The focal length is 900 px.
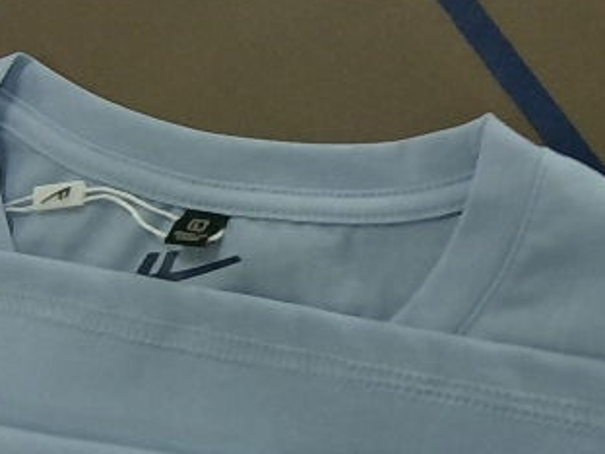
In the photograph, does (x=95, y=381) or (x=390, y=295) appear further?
(x=95, y=381)

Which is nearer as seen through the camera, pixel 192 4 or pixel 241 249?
pixel 241 249

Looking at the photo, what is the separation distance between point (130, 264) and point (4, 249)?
0.045 m

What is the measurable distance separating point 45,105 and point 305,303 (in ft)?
0.367

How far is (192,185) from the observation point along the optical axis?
0.278m

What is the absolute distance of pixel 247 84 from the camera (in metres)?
0.281

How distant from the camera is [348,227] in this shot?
0.261m

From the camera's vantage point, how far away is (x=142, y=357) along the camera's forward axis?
274 millimetres

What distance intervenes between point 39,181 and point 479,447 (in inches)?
6.36

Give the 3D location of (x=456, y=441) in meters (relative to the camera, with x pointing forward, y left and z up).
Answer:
(0.240, -0.041, -0.057)

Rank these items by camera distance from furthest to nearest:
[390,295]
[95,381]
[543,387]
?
[95,381] > [390,295] > [543,387]

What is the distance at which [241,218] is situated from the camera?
0.272 meters

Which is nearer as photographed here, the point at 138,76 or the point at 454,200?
the point at 454,200

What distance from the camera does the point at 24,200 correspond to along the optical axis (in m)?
0.298

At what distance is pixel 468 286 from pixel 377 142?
52 mm

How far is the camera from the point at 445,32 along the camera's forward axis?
264 millimetres

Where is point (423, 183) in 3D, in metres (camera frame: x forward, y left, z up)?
(0.254, -0.035, 0.012)

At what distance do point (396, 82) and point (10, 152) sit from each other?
130 millimetres

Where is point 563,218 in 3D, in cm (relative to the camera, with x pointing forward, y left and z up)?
(23.4, -6.9, 0.2)

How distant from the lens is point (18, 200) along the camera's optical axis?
0.978ft

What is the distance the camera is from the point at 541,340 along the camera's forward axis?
0.773ft

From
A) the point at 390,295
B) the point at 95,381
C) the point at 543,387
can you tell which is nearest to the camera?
the point at 543,387

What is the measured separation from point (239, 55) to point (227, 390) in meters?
0.103
